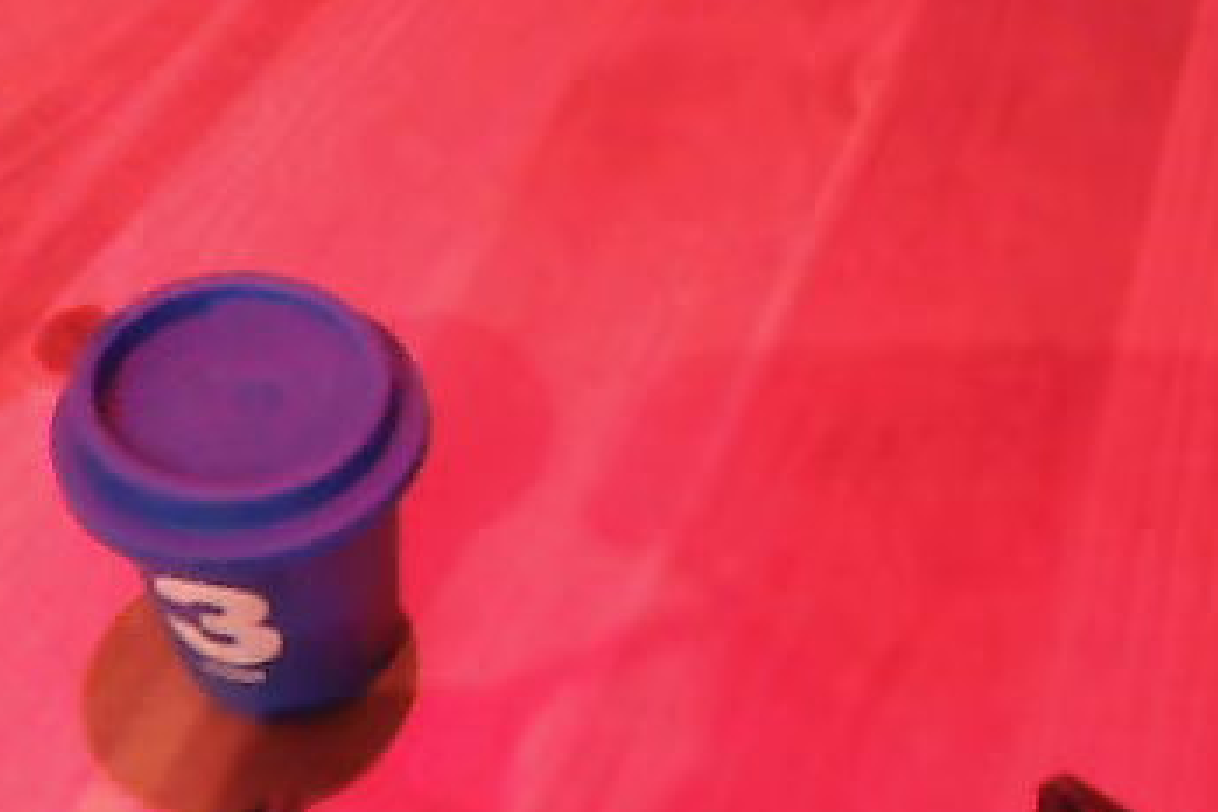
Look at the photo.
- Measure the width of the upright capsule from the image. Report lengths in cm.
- 3.3 centimeters
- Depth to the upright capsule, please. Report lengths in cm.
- 14.5 centimeters
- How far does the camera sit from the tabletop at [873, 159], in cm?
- 24.8 centimeters
